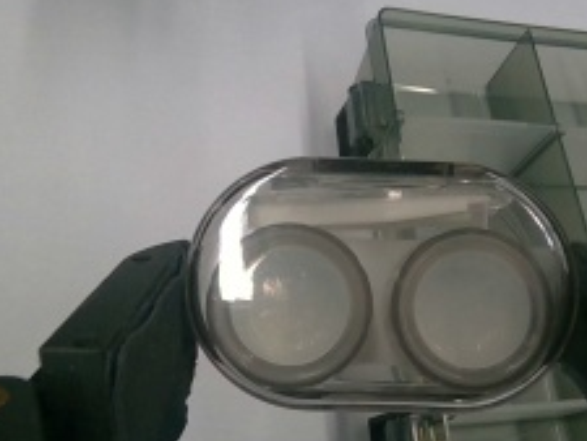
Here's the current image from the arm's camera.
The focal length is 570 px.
Give a pixel on a grey compartment box, and its distance along the optical axis in cm.
Answer:
<585, 150>, 21.4 centimeters
